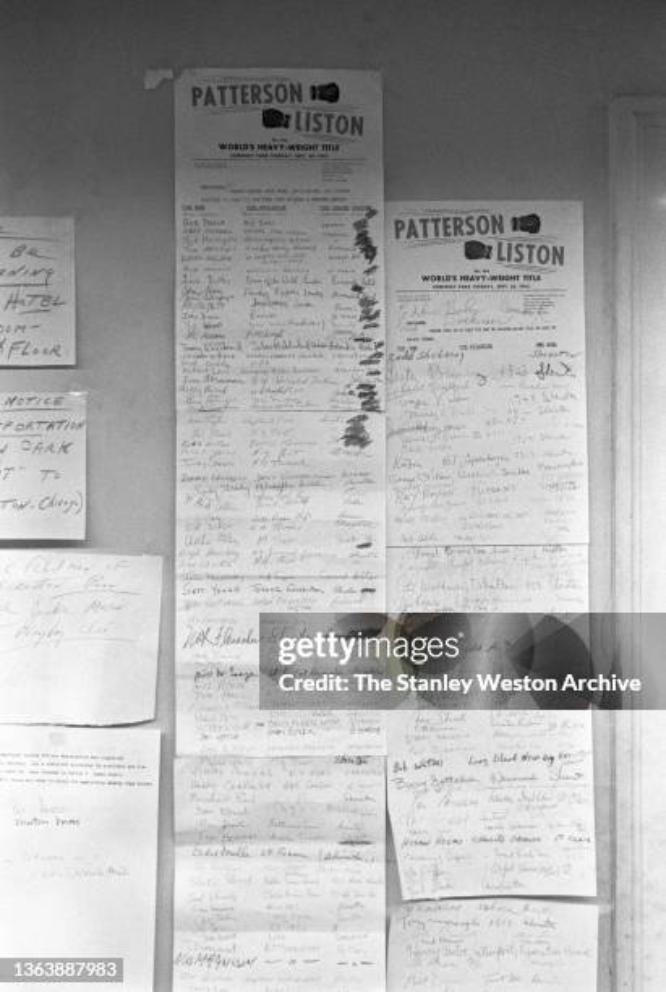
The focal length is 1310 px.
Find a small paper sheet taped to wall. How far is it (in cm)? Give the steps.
Position in the image: (279, 874)
Opposite edges: (276, 991), (282, 759)
Size in pixels = √((282 − 276)² + (991 − 759)²) = 232 px
True size ≈ 23.8 cm
Depth = focal length × true size / size in pixels = 1310 × 23.8 / 232 = 134.4 cm
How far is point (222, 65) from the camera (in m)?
1.36
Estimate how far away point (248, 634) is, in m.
1.35
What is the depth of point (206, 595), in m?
1.35
